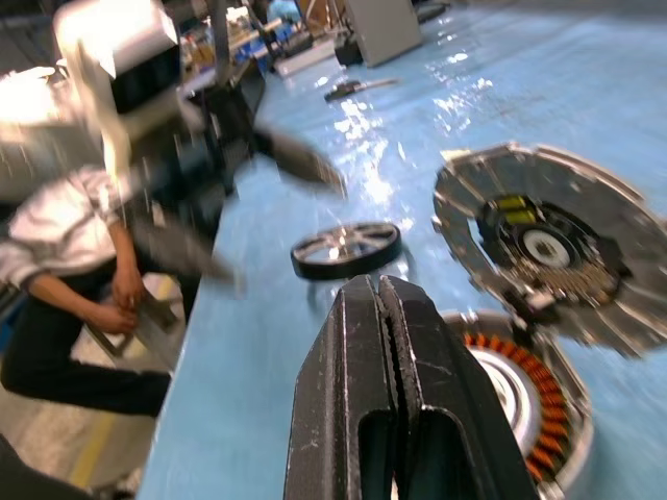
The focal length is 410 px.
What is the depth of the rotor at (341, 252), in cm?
29.2
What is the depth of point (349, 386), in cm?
6.3
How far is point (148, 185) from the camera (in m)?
0.206
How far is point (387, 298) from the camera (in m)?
0.085
